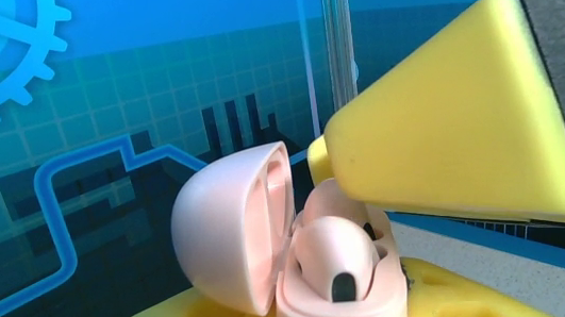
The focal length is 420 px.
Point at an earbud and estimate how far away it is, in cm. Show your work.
Position in the image: (336, 255)
Edge pixels: (336, 217), (336, 301)
Size in the image = 301 - 217 = 84 px
Real size ~ 1.2 cm
Depth = focal length * real size / size in the image = 420 * 1.2 / 84 = 6.0 cm
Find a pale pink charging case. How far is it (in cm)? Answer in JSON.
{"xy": [235, 227], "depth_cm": 5.8}
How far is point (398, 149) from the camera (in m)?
0.067
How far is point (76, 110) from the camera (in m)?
0.499
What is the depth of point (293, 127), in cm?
79.0
